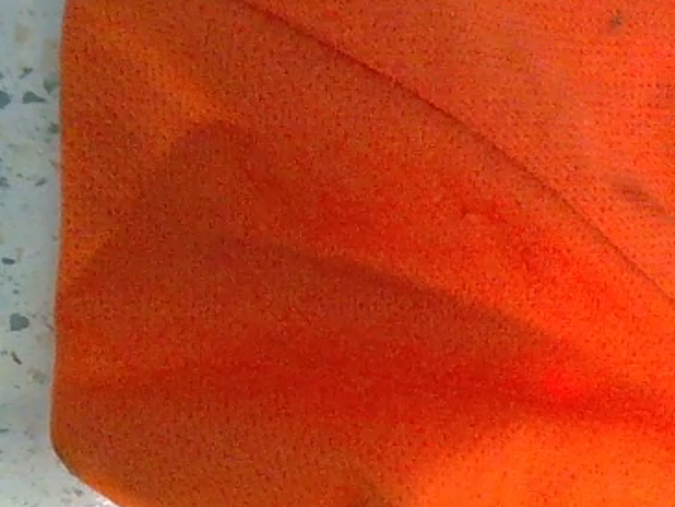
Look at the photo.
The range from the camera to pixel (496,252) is 0.122 m.
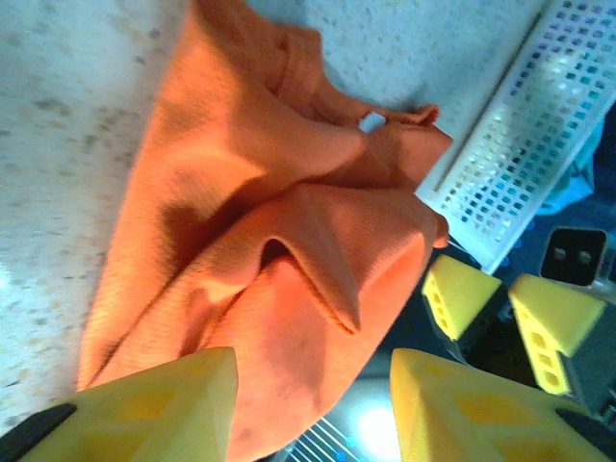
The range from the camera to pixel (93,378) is 0.113 m.
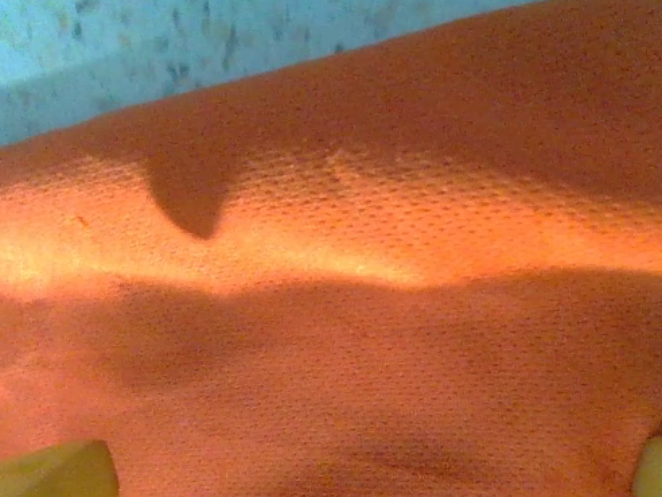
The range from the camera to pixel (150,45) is 0.096 m.
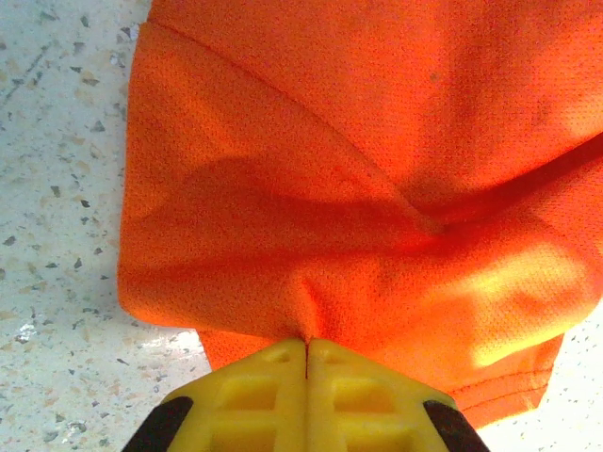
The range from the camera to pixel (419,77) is 0.117 m.
